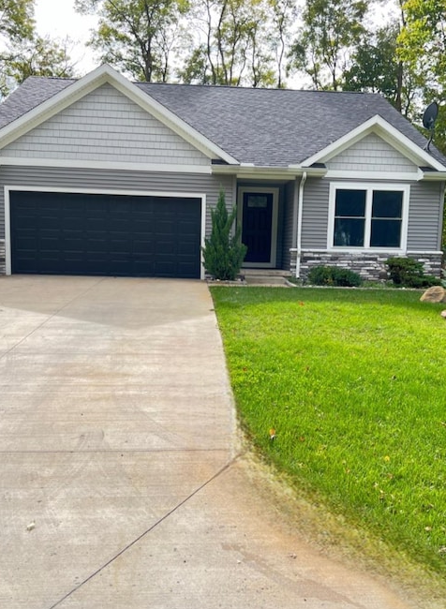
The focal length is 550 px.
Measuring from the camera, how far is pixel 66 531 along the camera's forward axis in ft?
9.91

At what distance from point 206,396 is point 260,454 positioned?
4.02 ft

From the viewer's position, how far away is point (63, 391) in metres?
5.16

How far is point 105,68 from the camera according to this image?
13.4 meters

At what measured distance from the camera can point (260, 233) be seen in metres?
16.8

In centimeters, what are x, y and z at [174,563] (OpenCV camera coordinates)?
(-24, 132, 275)

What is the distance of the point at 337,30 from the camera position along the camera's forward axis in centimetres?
3122

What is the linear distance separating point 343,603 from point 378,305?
8.14m

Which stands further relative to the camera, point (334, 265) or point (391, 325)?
point (334, 265)

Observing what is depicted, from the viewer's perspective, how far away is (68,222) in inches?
558

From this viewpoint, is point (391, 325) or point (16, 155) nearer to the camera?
point (391, 325)

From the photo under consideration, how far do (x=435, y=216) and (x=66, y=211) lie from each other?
984 centimetres

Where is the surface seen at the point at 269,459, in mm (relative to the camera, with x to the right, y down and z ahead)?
(330, 1104, 3848)

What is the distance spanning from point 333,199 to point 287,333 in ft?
26.5

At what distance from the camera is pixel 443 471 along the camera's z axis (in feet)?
11.9

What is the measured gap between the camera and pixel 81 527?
3058mm

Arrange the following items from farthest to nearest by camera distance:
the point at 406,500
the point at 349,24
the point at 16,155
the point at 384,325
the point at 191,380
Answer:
the point at 349,24
the point at 16,155
the point at 384,325
the point at 191,380
the point at 406,500

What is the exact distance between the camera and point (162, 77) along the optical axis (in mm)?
32437

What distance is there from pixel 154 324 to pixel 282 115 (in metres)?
11.4

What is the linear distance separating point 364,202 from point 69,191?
7714 mm

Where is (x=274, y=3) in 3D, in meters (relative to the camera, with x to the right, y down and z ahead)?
(2.89, -16.98, 31.25)

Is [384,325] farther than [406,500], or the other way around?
[384,325]

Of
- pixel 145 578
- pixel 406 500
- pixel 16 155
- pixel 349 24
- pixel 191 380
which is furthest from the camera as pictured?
pixel 349 24
